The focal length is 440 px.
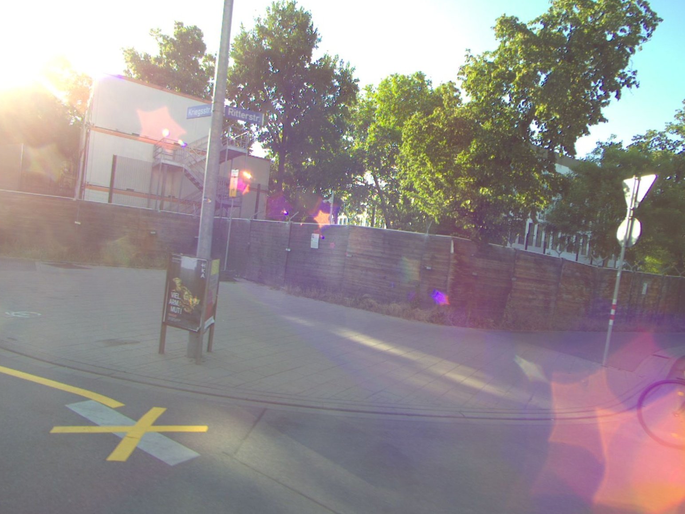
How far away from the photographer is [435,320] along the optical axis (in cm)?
1096

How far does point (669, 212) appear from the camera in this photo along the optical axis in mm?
16091

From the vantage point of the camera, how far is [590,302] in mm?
14717

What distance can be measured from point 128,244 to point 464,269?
12653 mm

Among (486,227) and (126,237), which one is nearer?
(486,227)

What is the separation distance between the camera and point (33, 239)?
615 inches

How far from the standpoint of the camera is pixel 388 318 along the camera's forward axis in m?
11.0

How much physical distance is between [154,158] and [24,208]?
907 cm

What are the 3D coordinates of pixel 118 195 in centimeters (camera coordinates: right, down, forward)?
(-1156, -307, 2322)

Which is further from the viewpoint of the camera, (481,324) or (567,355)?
(481,324)

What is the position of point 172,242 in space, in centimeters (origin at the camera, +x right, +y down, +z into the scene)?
(-678, -56, 1781)

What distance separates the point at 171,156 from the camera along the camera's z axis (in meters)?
24.4

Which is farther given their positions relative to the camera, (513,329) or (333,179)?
(333,179)

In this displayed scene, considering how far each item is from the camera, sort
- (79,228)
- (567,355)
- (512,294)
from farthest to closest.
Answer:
(79,228), (512,294), (567,355)

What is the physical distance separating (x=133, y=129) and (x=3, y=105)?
12877 mm

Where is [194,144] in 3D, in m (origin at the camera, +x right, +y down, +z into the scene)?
(-8.23, -6.08, 25.03)

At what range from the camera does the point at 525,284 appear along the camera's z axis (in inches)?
495

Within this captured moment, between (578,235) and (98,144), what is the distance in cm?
2322

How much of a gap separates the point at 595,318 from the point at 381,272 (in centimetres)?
836

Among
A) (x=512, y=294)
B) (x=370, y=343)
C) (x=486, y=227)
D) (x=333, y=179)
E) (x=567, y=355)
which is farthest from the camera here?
(x=333, y=179)

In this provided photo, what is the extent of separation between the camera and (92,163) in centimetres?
2257

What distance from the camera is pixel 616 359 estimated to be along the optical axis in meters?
9.44

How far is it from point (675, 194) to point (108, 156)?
25600mm
